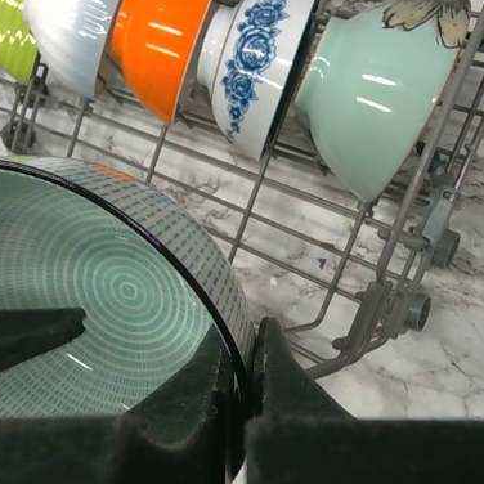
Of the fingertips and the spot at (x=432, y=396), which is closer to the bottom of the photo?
The spot at (x=432, y=396) is closer to the bottom edge than the fingertips.
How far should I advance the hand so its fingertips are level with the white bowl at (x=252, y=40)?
About 19.6 centimetres, forward only.
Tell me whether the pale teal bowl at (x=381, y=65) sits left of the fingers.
no
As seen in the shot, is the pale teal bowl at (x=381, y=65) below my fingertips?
No.
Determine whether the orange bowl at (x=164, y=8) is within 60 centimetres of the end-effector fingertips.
yes
